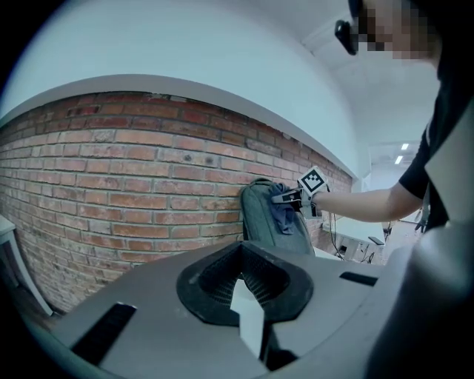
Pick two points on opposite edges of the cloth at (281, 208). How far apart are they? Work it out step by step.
Physical size ≈ 18.2 cm
Endpoints: (276, 183), (287, 234)
Size in the image = sqrt((287 - 276)^2 + (234 - 183)^2) = 52 px
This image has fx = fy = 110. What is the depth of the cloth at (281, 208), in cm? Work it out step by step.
Distance from the camera = focal length * physical size / size in the image = 110 * 18.2 / 52 = 38.5 cm
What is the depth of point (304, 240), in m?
0.339
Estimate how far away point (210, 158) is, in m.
0.435
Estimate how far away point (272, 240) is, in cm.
31.3
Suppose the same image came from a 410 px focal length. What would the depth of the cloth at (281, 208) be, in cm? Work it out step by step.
Distance from the camera = focal length * physical size / size in the image = 410 * 18.2 / 52 = 143.5 cm
